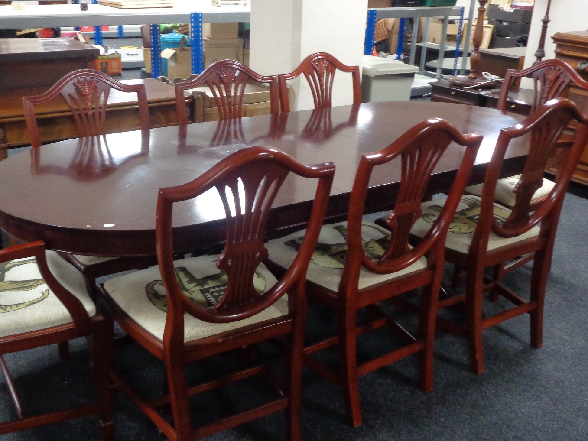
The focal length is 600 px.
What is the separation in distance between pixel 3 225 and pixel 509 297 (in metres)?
1.92

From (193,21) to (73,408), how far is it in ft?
11.5

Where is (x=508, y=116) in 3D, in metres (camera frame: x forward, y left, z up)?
(2.79, -0.97, 0.48)

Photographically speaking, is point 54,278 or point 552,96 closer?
point 54,278

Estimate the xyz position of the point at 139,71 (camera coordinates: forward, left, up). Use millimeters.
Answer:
(7147, 1865, 1798)

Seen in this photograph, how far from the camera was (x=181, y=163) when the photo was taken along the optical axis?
195 centimetres

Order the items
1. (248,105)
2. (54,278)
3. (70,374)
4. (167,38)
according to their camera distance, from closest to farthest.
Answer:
1. (54,278)
2. (70,374)
3. (248,105)
4. (167,38)

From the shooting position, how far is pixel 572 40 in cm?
382

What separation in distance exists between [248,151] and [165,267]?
328 millimetres

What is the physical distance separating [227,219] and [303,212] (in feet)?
1.17

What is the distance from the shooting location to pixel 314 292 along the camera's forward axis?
1.86m

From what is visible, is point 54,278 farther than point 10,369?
No

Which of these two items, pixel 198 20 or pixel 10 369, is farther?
pixel 198 20

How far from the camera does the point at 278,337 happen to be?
77.1 inches

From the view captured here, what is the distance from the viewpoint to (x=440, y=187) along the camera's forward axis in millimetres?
2029

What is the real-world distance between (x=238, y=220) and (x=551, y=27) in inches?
160

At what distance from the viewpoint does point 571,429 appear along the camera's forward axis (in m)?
1.97

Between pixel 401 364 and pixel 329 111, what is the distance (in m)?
1.18

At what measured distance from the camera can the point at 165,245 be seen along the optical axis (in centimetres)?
134

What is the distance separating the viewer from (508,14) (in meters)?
7.84

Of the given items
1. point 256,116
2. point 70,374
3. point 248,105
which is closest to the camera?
point 70,374

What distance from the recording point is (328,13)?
11.8 ft

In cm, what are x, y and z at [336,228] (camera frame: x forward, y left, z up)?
(216, -15, -3)
